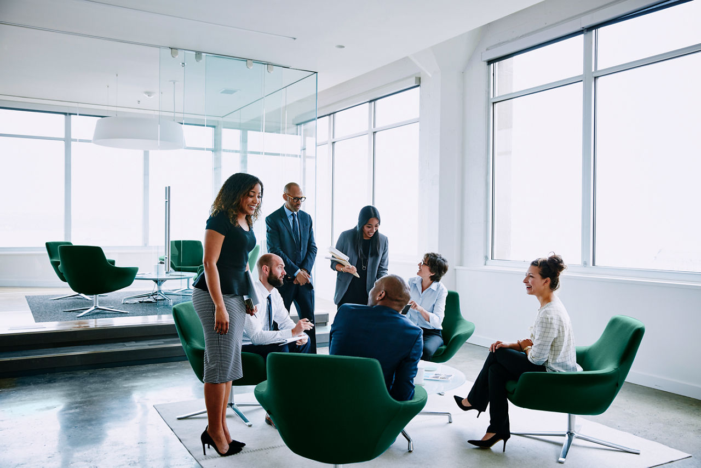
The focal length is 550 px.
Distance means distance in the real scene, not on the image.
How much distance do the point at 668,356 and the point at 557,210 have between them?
181cm

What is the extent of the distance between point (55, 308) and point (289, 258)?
4262 mm

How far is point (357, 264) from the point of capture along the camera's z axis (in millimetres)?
4633

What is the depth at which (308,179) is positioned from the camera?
21.3 feet

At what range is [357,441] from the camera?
2174 mm

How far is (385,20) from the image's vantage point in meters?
5.07

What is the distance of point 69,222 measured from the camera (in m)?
10.3

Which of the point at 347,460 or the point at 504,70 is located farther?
the point at 504,70

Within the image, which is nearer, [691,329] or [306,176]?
[691,329]

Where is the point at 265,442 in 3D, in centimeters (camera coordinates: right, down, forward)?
(-51, 125, 330)

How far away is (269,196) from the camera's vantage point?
6176 millimetres

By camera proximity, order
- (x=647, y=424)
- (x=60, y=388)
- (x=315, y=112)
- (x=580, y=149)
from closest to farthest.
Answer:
(x=647, y=424)
(x=60, y=388)
(x=580, y=149)
(x=315, y=112)

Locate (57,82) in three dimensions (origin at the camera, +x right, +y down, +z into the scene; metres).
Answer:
(-4.42, -2.29, 8.28)

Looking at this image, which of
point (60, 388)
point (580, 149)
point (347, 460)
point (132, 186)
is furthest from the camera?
point (132, 186)

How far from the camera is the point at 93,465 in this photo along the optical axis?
2951 mm

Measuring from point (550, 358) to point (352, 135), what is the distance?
6.44 m

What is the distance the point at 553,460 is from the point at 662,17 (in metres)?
3.86

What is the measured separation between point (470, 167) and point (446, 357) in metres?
3.15

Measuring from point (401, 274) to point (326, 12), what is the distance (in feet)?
13.0

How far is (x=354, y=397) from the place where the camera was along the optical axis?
2.11 meters

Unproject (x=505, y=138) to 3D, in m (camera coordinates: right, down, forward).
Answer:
(1.78, -1.09, 6.31)

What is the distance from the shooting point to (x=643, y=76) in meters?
4.89

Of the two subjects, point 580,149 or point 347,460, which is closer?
point 347,460
